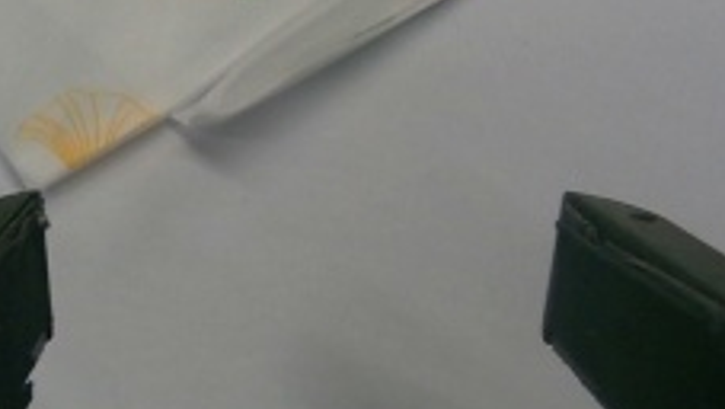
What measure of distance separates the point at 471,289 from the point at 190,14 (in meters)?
0.108

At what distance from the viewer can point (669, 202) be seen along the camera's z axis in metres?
0.174

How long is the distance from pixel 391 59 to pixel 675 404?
0.419 ft

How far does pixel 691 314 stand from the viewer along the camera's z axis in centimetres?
7.9

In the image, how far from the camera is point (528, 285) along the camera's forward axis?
6.33 inches

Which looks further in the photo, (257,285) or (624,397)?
(257,285)

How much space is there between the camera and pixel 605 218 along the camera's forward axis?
94mm

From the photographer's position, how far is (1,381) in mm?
74

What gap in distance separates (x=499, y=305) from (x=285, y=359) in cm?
4.8

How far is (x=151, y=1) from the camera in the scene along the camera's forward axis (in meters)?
0.196

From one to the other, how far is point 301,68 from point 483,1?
0.057 m

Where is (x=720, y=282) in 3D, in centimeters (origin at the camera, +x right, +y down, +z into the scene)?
(3.7, 0.8, 8.0)

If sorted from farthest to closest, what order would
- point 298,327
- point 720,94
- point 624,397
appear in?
point 720,94
point 298,327
point 624,397

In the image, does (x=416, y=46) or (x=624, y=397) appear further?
(x=416, y=46)

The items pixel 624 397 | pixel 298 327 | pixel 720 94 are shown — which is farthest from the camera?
pixel 720 94

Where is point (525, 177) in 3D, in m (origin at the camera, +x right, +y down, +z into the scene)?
(0.038, -0.007, 0.175)

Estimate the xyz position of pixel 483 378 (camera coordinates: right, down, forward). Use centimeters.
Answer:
(2.4, 3.6, 14.9)

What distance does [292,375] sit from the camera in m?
0.146

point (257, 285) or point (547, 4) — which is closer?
point (257, 285)

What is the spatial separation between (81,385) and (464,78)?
0.122 meters

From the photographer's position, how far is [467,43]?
196mm

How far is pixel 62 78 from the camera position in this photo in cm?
18.1

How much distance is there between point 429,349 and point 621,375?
0.064 m
